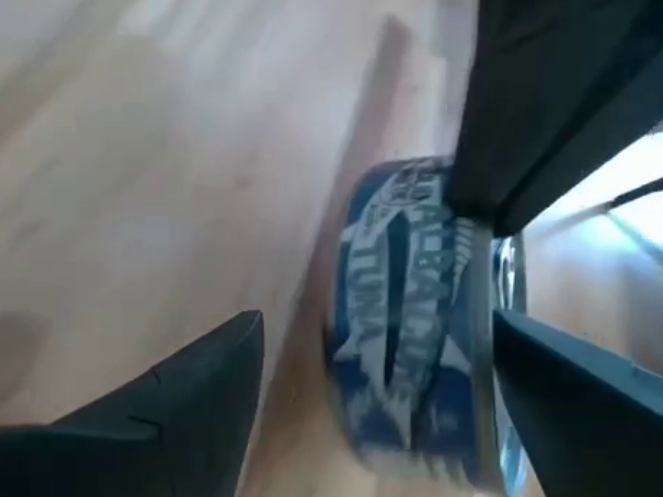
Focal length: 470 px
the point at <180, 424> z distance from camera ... 2.5 inches.
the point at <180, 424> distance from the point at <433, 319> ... 1.7 inches.
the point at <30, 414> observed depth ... 4.0 inches.
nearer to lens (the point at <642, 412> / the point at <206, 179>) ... The point at <642, 412>.
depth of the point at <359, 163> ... 7.6 inches.
